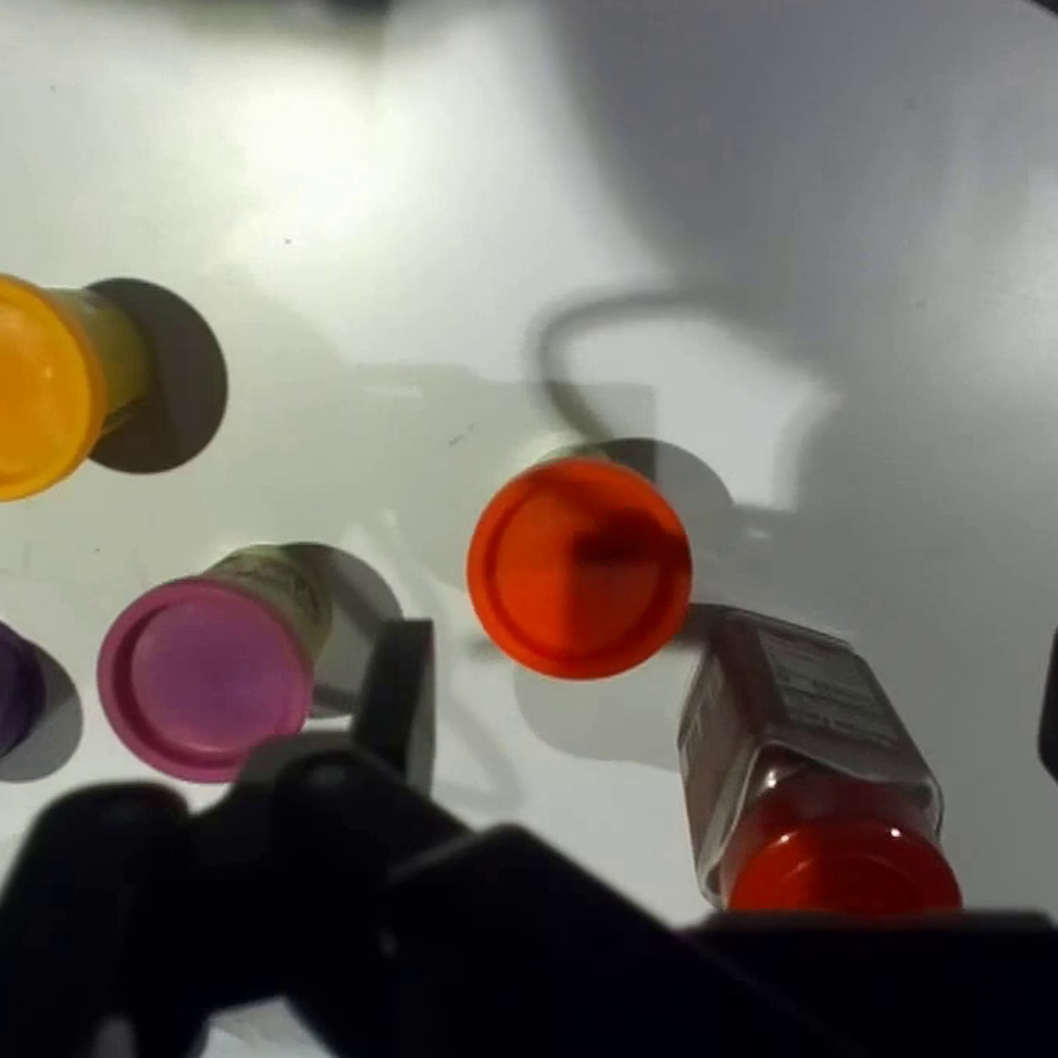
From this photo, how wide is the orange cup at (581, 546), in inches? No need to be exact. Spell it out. two inches
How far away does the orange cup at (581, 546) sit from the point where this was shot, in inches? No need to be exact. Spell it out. ten inches
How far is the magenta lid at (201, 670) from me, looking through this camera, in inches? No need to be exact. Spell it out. eleven inches
